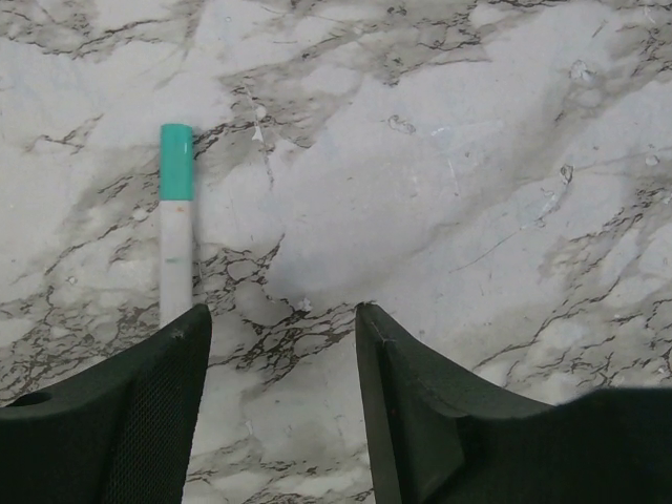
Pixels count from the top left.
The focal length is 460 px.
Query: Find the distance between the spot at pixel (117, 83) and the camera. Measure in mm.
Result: ~181 mm
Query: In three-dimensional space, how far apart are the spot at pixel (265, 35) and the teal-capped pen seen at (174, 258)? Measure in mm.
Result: ~101 mm
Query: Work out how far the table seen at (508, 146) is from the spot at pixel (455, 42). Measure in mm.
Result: ~51 mm
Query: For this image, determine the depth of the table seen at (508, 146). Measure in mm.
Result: ~206 mm
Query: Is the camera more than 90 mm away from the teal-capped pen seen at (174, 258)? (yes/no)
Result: yes
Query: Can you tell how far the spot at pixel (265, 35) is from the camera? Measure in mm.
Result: ~189 mm
